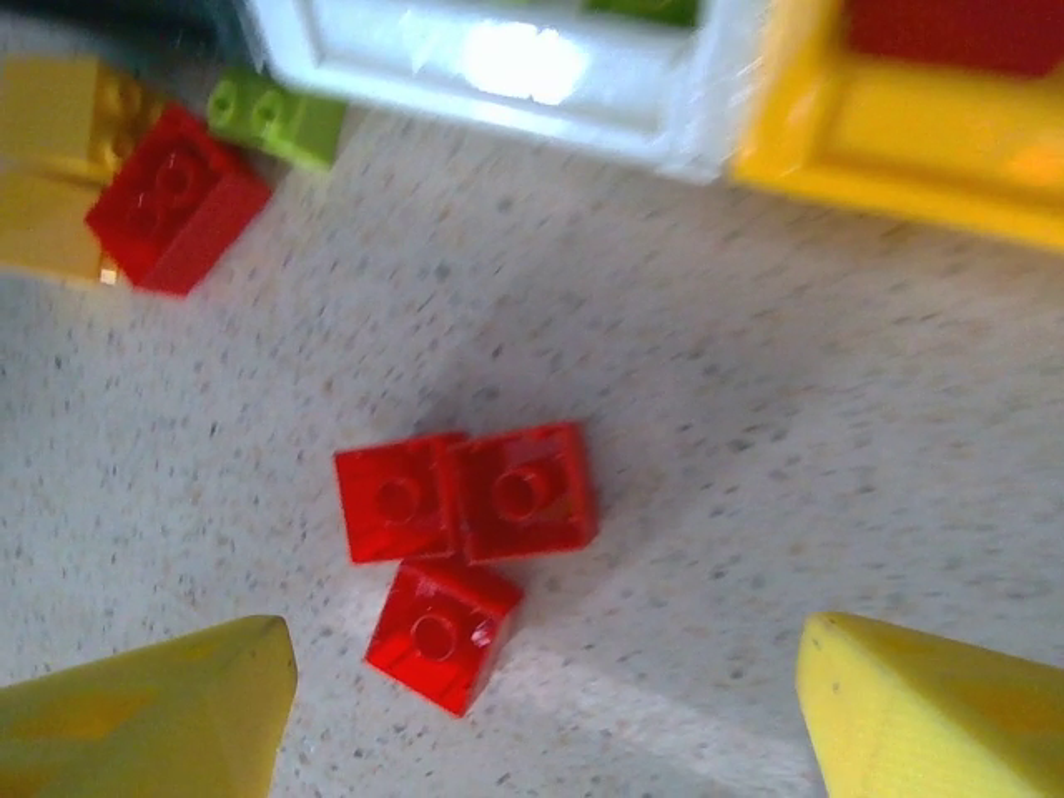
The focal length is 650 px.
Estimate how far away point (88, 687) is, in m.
0.070
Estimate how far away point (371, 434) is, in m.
0.200
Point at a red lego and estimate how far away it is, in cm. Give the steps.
Pixel: (187, 195)
Endpoints: (123, 269), (225, 145)
Apparent size = sqrt((225 - 123)**2 + (269 - 145)**2) = 161 px
Real size ~ 5.0 cm
Depth = focal length * real size / apparent size = 650 * 5.0 / 161 = 20.2 cm
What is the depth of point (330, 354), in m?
0.204
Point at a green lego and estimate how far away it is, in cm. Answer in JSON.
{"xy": [253, 112], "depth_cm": 18.2}
